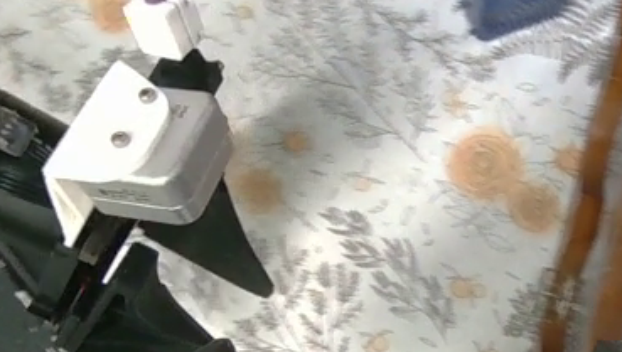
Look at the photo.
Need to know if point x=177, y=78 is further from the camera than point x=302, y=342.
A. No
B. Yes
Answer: A
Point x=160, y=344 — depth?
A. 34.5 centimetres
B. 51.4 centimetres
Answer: A
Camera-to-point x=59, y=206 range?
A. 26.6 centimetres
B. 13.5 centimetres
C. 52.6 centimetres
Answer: A
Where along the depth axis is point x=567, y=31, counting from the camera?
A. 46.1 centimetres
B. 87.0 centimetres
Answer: A
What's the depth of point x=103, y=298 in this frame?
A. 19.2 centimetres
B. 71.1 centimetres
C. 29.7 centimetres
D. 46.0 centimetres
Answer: C
